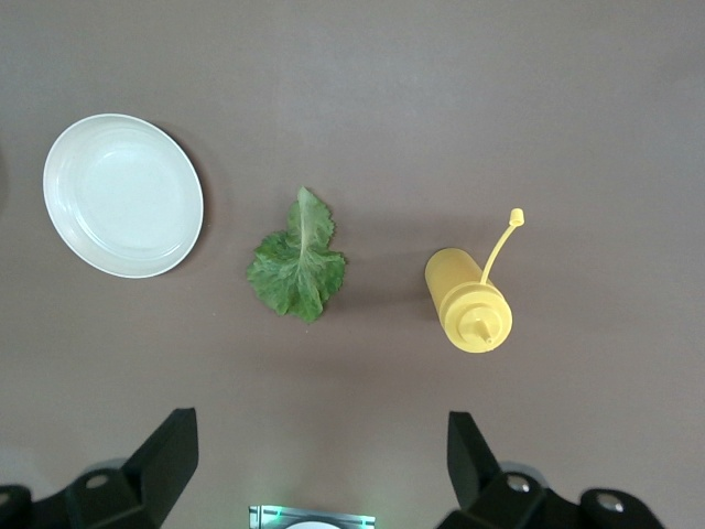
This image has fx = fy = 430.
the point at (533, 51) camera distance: 18 inches
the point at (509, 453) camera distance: 24 inches
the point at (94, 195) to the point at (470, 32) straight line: 19 inches
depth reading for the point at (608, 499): 4 inches
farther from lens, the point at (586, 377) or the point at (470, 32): the point at (586, 377)
